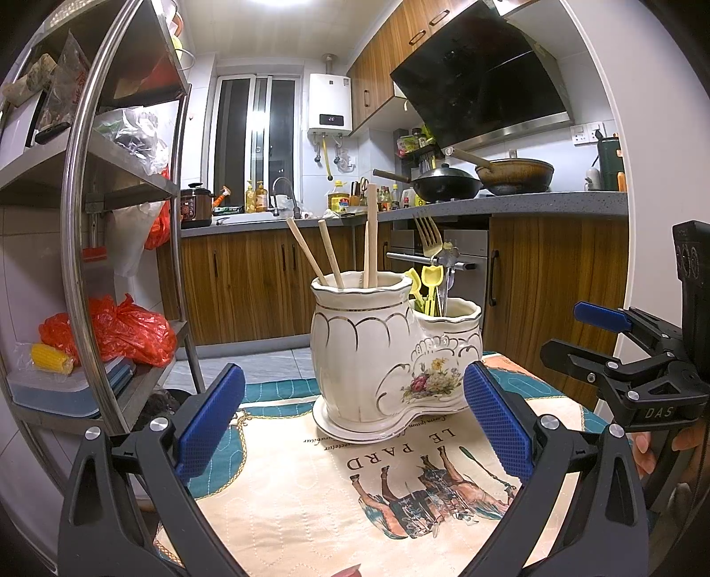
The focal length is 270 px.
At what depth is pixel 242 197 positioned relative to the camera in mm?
2000

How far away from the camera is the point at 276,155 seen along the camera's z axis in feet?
6.691

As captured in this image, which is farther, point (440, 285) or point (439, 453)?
point (440, 285)

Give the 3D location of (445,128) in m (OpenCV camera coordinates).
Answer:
(0.537, -0.924, 1.295)

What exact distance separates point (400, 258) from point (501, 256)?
48.1 centimetres

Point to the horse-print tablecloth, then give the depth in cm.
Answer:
(355, 497), 16.7 cm

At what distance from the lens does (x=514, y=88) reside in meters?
0.772

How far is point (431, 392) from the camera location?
23.8 centimetres

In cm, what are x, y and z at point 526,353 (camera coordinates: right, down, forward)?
(43.8, 15.8, 57.1)

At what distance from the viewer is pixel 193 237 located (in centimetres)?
133.7

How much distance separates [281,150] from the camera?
2045 mm

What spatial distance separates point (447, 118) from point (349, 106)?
995mm

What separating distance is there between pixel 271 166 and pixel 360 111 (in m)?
0.857

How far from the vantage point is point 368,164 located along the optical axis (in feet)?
6.359

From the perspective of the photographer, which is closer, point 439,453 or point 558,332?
point 439,453

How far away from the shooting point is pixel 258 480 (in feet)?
0.585

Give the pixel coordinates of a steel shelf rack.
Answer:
(76, 220)

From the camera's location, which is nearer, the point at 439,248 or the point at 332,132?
the point at 439,248

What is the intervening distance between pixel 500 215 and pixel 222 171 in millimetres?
2082

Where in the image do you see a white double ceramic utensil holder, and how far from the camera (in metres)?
(391, 355), 0.201 metres
